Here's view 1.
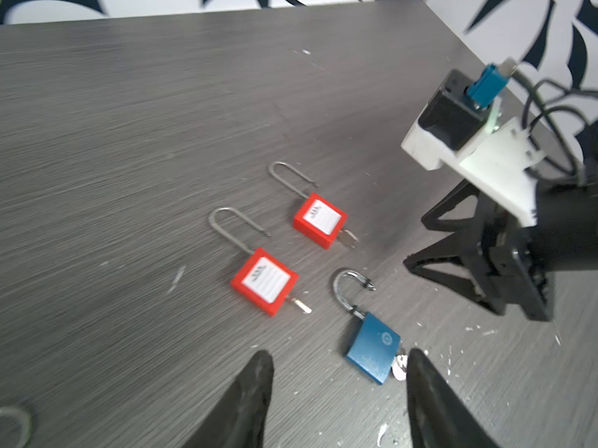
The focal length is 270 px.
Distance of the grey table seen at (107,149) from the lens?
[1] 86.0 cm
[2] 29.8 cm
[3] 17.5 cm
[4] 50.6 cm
[2] 29.8 cm
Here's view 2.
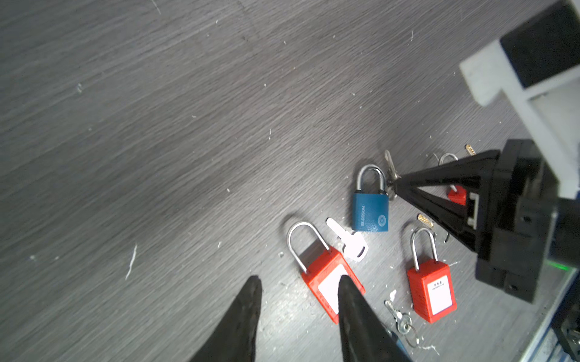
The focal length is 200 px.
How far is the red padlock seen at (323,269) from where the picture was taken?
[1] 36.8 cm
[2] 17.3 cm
[2] 17.3 cm
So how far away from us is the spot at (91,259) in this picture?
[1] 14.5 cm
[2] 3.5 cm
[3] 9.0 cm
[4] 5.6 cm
[1] 14.5 cm
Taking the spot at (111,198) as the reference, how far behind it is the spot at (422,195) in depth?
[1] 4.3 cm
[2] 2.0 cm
[1] 4.3 cm
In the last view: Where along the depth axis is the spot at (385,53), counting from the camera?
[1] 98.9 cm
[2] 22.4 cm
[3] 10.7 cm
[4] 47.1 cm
[2] 22.4 cm
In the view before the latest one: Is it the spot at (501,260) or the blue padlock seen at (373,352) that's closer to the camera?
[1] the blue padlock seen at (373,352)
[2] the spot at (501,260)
[2] the spot at (501,260)
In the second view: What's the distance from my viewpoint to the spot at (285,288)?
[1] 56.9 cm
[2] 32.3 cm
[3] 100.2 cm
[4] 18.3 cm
[4] 18.3 cm
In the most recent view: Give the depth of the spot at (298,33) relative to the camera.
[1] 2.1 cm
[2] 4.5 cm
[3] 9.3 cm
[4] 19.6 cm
[4] 19.6 cm
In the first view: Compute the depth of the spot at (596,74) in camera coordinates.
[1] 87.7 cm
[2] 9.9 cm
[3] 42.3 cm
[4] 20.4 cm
[3] 42.3 cm
